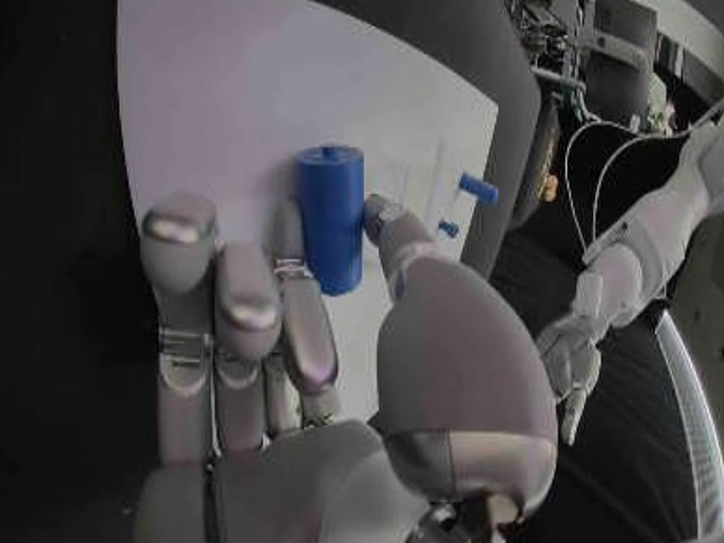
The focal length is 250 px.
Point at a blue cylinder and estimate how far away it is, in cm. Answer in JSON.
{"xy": [331, 176], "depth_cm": 10.8}
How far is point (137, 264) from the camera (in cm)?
8.7
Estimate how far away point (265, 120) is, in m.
0.10
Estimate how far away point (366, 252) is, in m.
0.18
